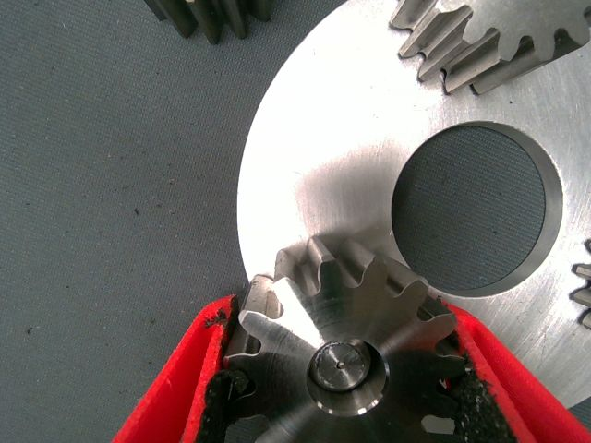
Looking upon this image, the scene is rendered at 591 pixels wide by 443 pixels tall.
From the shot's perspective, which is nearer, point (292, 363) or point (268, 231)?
point (292, 363)

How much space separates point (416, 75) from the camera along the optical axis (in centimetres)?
10.1

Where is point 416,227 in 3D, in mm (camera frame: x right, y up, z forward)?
(36, 0, 113)

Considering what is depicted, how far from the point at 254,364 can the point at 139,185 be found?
0.220 ft

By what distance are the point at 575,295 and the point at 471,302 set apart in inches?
1.21

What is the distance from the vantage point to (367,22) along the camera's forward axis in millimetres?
99

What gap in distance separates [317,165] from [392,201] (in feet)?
0.087

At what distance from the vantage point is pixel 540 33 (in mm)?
75

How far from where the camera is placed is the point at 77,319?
113 mm

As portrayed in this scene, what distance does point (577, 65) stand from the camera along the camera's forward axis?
101 mm

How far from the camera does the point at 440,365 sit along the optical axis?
0.072m

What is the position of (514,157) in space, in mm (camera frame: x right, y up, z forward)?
(67, 22, 112)

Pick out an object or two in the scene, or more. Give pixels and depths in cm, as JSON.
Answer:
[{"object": "peg", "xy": [344, 365], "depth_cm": 7.2}, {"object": "larger gear", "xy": [315, 318], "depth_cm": 7.1}, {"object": "round silver plate", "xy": [322, 165], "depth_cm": 10.3}, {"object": "smaller gear", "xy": [211, 14], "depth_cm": 9.7}]

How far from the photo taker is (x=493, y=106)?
0.338 feet

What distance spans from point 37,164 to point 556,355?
169 millimetres

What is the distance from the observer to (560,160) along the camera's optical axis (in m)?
0.106

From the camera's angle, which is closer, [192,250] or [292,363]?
[292,363]
